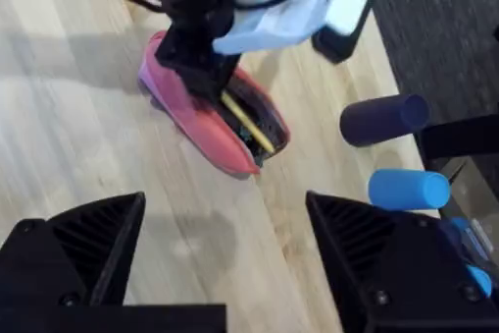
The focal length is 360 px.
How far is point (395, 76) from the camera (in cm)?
167.0
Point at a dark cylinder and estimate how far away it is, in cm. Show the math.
Position in the image: (378, 119)
Opposite edges: (340, 129), (428, 107)
Size in the image = √((428 − 340)² + (129 − 107)²) = 91 px
Real size ≈ 13.2 cm
Distance from the camera = focal length × real size ÷ size in the image = 360 × 13.2 ÷ 91 = 52.2 cm
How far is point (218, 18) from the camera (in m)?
0.311
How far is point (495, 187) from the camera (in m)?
1.850
